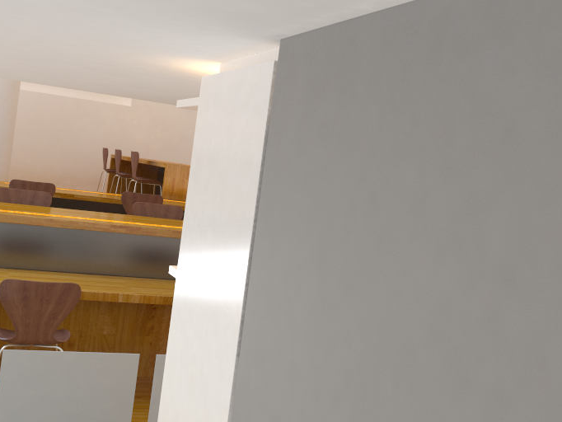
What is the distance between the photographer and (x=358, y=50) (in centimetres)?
82

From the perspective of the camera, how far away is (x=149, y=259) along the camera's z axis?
4.51m

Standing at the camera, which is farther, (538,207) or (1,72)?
(1,72)

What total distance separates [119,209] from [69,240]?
10.6 feet

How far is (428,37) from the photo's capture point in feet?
2.29

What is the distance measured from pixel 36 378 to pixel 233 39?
5.68 ft

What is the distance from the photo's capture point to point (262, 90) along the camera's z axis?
107 cm

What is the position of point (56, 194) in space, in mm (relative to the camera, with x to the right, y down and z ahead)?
(-2037, -151, 6524)

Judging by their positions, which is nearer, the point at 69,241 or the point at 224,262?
the point at 224,262

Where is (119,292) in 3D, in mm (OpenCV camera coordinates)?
(-876, 439, 3935)

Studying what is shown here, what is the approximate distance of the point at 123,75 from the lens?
5.80 feet

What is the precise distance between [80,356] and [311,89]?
1.82m

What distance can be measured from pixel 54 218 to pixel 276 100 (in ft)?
11.6

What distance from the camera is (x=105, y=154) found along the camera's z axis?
32.9ft

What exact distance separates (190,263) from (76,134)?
1003cm

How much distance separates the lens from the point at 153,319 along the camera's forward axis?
450cm

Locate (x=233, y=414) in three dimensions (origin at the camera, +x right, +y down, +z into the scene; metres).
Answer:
(-0.07, 0.29, 1.05)

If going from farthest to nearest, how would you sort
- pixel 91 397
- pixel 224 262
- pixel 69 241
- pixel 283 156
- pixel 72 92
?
pixel 72 92
pixel 69 241
pixel 91 397
pixel 224 262
pixel 283 156

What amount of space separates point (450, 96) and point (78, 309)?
396 centimetres

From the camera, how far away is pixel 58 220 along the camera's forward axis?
4242mm

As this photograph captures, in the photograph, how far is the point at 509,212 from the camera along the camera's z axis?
58 centimetres

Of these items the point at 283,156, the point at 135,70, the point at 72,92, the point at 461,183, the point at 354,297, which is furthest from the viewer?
the point at 72,92

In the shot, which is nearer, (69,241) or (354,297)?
(354,297)
